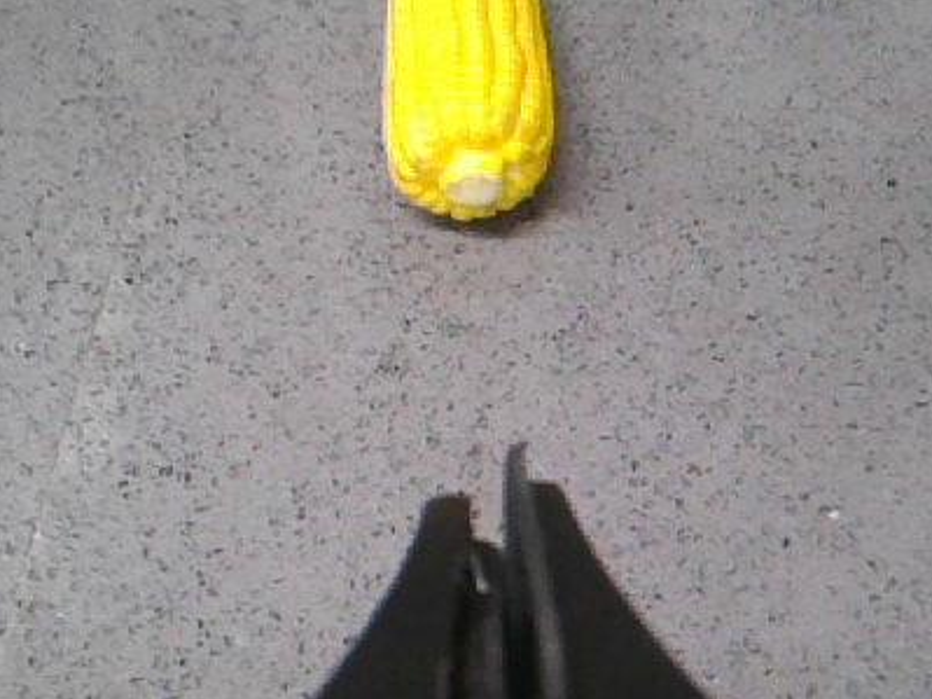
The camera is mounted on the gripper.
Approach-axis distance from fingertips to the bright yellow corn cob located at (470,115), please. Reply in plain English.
Along the gripper's pointing direction, the bright yellow corn cob located at (470,115) lies ahead of the fingertips by 221mm.

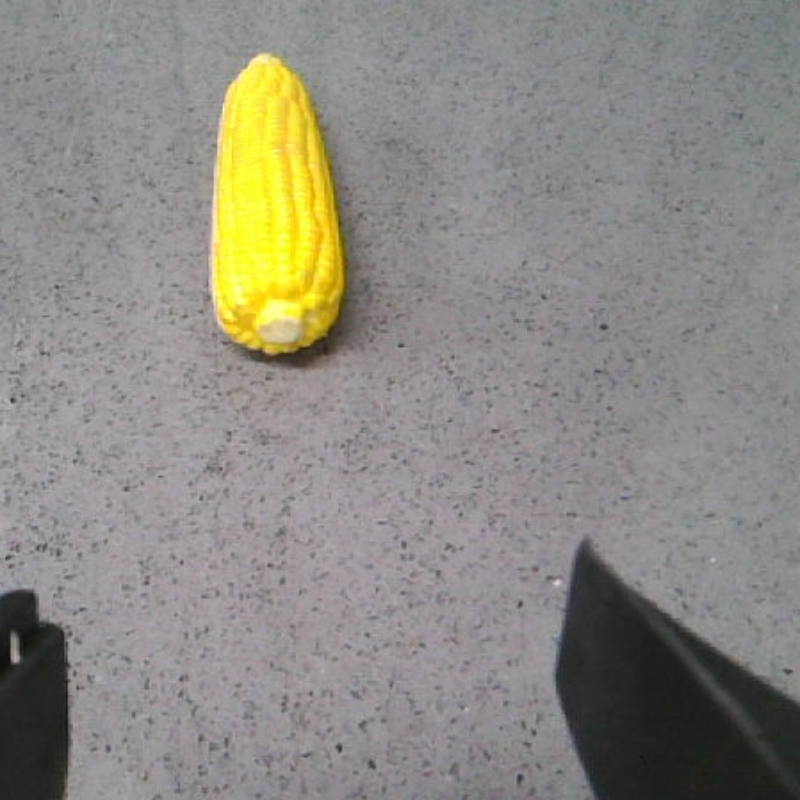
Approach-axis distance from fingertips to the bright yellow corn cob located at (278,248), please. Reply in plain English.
Along the gripper's pointing direction, the bright yellow corn cob located at (278,248) lies ahead of the fingertips by 225mm.

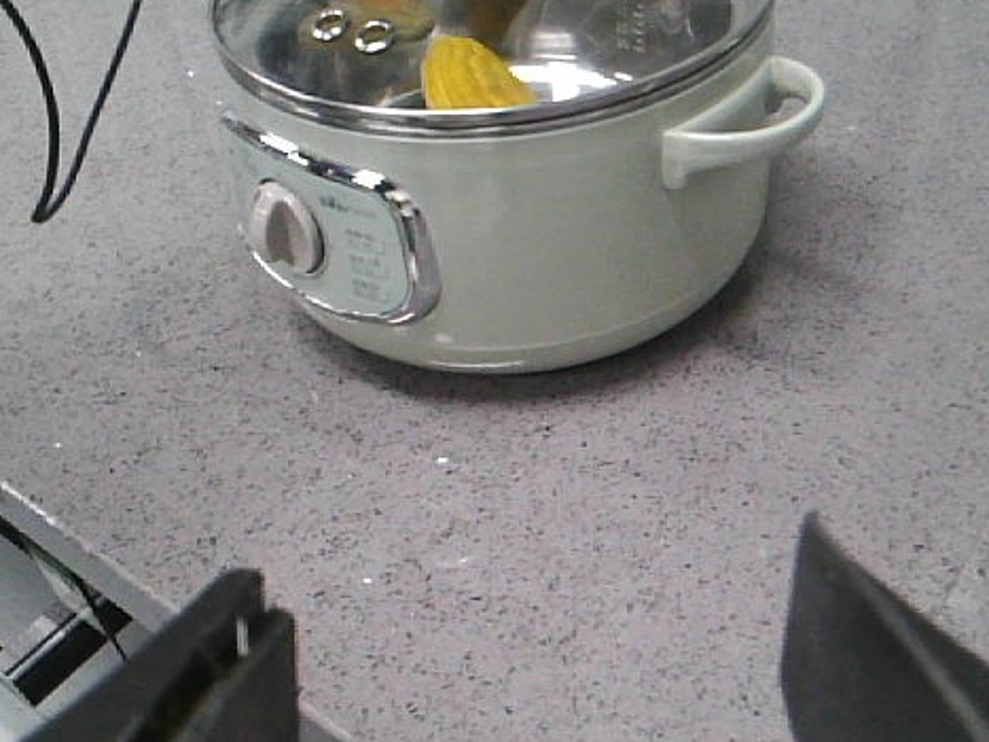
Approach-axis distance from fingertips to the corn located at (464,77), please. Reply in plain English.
Along the gripper's pointing direction, the corn located at (464,77) lies ahead of the fingertips by 398mm.

